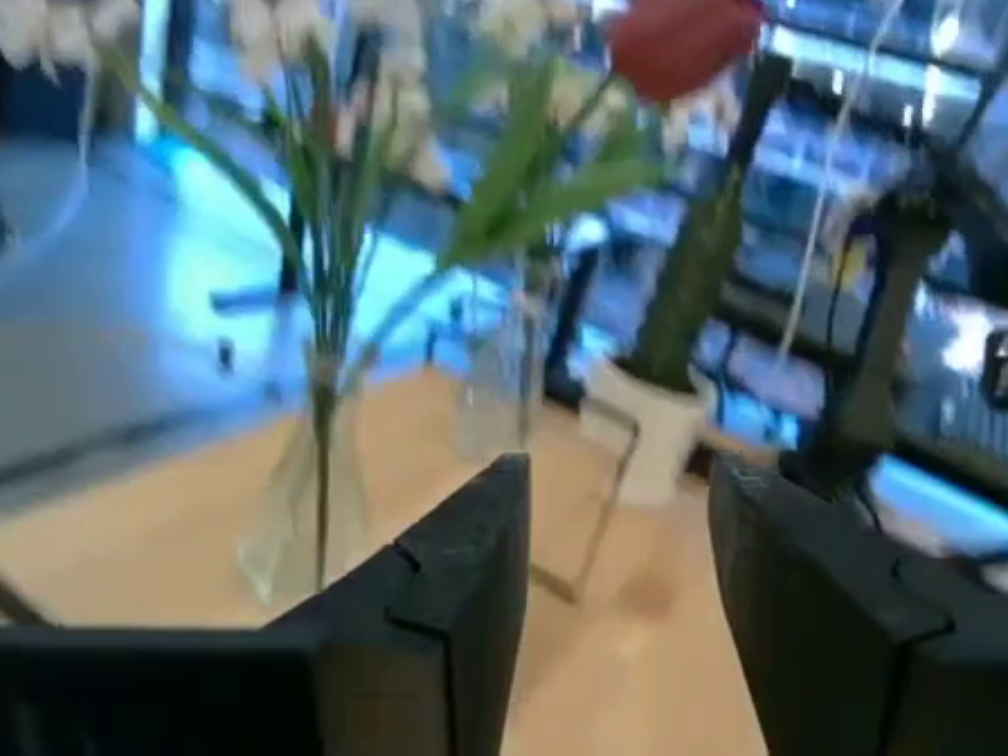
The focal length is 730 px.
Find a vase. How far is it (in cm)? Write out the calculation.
Location: (293, 561)
Edges: (270, 604), (356, 431)
Apparent span = sqrt((356 - 270)^2 + (604 - 431)^2) = 193 px
Physical span ≈ 9.7 cm
Depth = focal length * physical span / apparent span = 730 * 9.7 / 193 = 36.7 cm
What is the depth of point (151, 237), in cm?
300.4
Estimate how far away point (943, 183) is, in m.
0.77
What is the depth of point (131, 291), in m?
2.54
